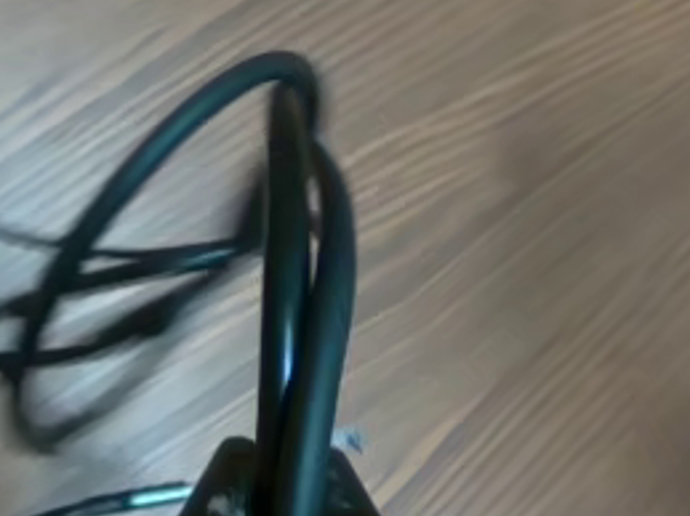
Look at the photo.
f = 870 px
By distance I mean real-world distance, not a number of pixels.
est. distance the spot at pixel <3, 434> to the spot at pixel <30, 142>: 15 centimetres
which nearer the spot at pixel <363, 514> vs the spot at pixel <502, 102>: the spot at pixel <363, 514>
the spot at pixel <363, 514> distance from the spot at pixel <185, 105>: 43 centimetres
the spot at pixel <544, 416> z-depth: 55 centimetres
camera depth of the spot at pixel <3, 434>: 43 centimetres
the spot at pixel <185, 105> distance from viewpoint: 48 centimetres
